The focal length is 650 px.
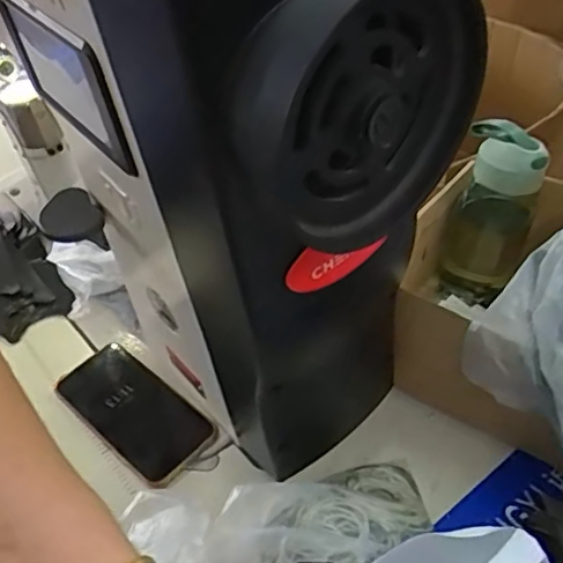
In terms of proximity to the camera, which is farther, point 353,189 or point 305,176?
point 353,189

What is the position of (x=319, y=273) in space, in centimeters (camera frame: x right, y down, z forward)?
(2.1, -0.4, 35.6)

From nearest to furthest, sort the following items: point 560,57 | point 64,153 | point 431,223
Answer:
point 431,223 < point 64,153 < point 560,57

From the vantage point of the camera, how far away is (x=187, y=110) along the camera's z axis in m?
0.269

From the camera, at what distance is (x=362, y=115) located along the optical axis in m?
0.253

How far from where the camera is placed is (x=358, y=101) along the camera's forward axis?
0.249 m

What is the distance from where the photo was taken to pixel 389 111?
0.263 metres

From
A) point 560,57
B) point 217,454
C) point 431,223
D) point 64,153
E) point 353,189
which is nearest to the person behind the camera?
point 353,189

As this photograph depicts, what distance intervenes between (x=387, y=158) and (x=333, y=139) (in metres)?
0.044

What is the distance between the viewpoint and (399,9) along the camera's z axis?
0.242 m

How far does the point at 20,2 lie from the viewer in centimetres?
34.9

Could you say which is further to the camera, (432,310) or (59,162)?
(59,162)

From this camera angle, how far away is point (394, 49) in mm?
249

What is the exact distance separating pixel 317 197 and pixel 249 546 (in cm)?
29.8

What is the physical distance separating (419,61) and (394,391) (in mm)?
387

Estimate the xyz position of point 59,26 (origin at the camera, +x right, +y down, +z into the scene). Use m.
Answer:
(-0.112, -0.129, 0.318)

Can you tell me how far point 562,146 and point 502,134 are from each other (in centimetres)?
93.4

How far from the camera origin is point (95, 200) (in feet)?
1.555

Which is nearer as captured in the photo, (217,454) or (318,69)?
(318,69)

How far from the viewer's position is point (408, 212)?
0.300 meters

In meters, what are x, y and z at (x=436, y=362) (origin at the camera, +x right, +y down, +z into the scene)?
(0.126, 0.066, 0.537)

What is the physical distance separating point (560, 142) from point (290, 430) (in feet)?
3.800

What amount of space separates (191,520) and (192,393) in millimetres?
147
